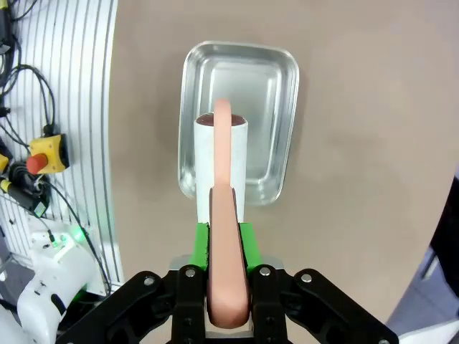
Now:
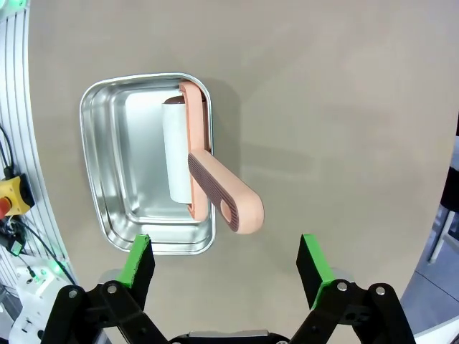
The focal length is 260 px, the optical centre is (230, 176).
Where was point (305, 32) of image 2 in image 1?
[361, 40]
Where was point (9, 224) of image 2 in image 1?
[36, 185]
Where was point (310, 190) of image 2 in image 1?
[352, 167]
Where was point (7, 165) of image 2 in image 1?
[48, 123]
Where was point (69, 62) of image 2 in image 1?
[162, 26]
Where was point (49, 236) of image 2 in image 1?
[78, 201]
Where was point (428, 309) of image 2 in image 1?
[417, 326]
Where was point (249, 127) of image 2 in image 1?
[312, 106]
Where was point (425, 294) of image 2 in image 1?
[416, 311]
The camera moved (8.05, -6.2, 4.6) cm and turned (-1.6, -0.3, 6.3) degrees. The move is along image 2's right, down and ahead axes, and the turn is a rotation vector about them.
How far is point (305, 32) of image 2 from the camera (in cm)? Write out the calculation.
Match in image 1: (361, 40)
Lens distortion: too large to triangulate
Estimated depth ≈ 24.3 cm
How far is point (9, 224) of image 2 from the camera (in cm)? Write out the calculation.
Match in image 1: (36, 185)
Lens distortion: too large to triangulate
Estimated depth ≈ 47.0 cm
